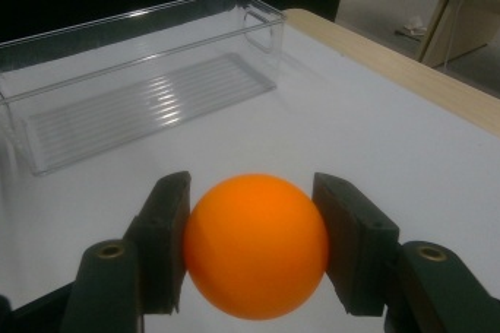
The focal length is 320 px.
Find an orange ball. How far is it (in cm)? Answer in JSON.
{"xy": [255, 235], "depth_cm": 7.1}
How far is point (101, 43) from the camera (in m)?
0.31
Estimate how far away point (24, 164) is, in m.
0.28
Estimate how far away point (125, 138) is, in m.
0.29
